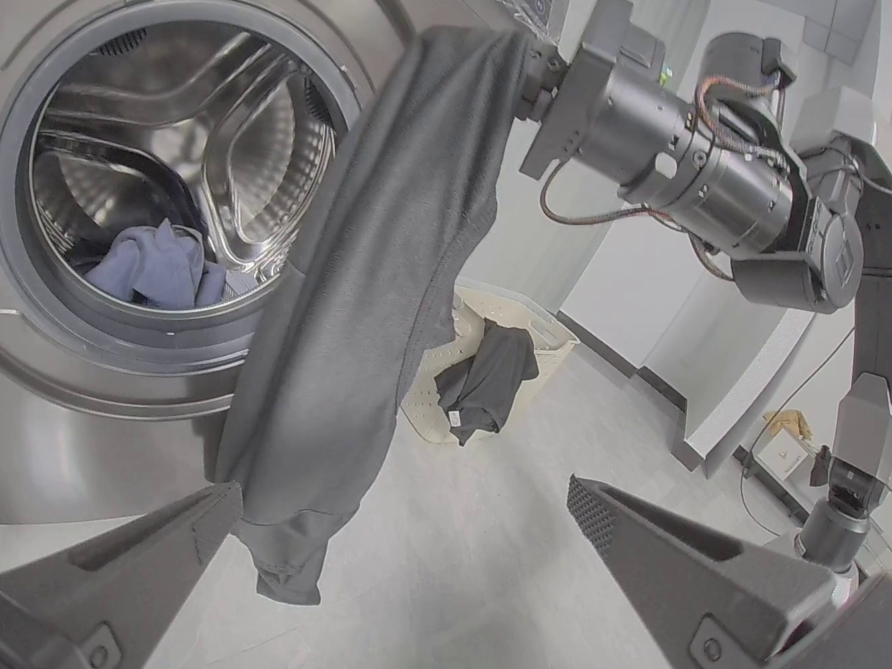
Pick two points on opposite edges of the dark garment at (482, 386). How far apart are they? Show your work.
Real size ≈ 24.4 cm
Edges: (450, 425), (529, 332)
Size in pixels = √((529 − 450)² + (425 − 332)²) = 122 px
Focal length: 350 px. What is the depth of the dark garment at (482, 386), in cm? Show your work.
Depth = focal length × real size / size in pixels = 350 × 24.4 / 122 = 70.0 cm
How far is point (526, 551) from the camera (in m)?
0.62
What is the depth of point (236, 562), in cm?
40.7
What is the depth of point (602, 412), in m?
1.40
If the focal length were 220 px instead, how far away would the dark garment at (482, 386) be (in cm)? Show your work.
Depth = focal length × real size / size in pixels = 220 × 24.4 / 122 = 44.0 cm
